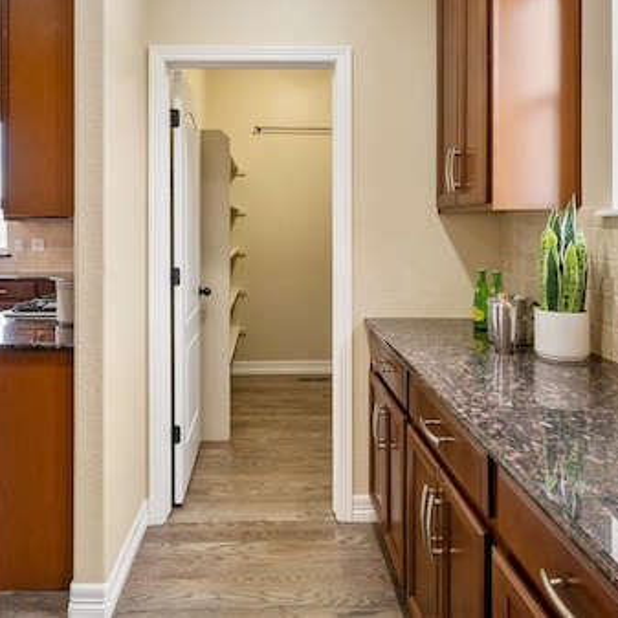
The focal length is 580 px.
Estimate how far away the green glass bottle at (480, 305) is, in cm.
228.1
